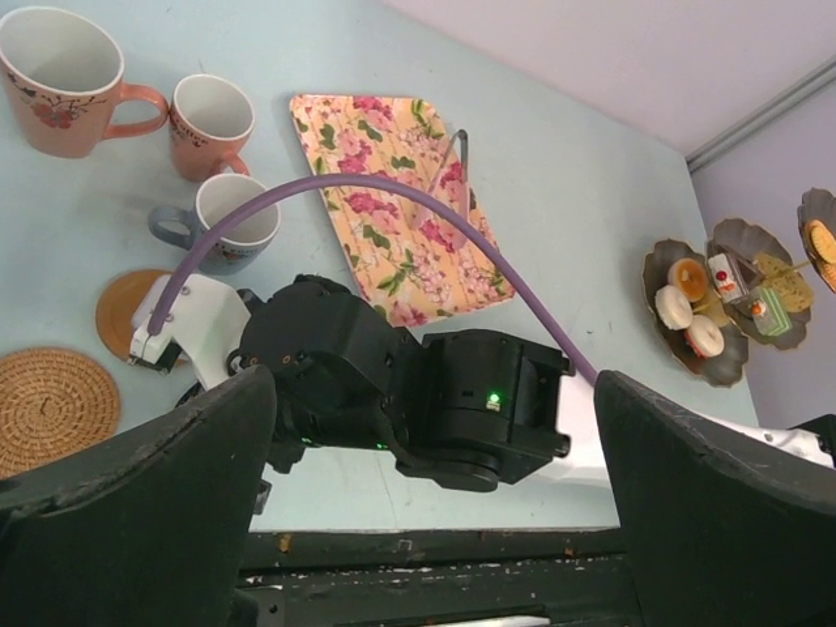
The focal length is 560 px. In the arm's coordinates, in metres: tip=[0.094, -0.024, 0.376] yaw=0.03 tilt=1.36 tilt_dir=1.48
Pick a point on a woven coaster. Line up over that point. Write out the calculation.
Woven coaster: at (37, 408)
Spot straight below the gripper: (196, 513)
Error right in the image ≈ -0.123 m
Error up in the image ≈ 0.066 m
Image right, in the arm's axes = (cos(yaw), sin(yaw)) = (cos(0.03), sin(0.03)) = (1.000, 0.030)
Image up, in the arm's axes = (-sin(yaw), cos(yaw)) = (-0.030, 1.000)
Move = error right × image right + error up × image up = -0.123 × (1.000, 0.030) + 0.066 × (-0.030, 1.000) = (-0.125, 0.062) m
Goal = tip + move = (0.094, -0.024) + (-0.125, 0.062) = (-0.031, 0.038) m
Distance to move = √((-0.125)² + 0.062²) = 0.140 m
Lined up to begin with (within 0.02 m)? 0.140 ≥ 0.02, so no
